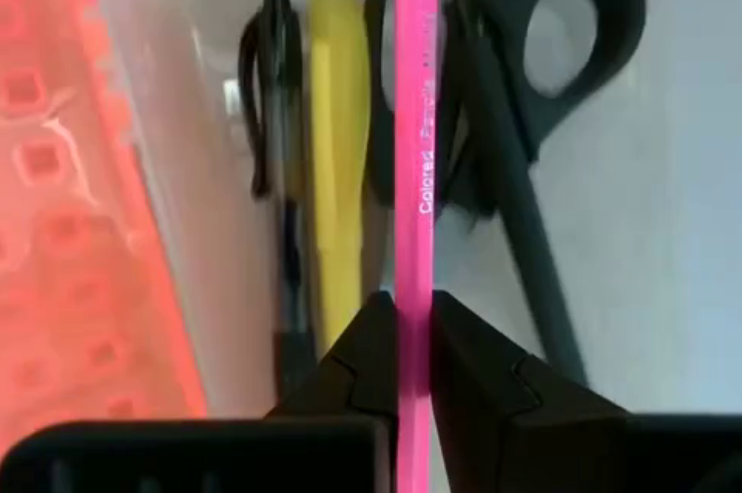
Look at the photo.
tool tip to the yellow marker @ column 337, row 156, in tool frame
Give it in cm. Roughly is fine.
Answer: left 1 cm, up 3 cm and forward 1 cm
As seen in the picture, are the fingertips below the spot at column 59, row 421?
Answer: no
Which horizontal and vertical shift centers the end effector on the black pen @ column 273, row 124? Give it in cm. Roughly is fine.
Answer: left 3 cm and up 4 cm
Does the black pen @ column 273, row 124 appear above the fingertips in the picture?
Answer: yes
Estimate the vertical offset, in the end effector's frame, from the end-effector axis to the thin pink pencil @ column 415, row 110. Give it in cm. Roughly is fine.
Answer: up 4 cm
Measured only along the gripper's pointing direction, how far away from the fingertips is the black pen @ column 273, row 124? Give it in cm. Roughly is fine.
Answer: 1 cm
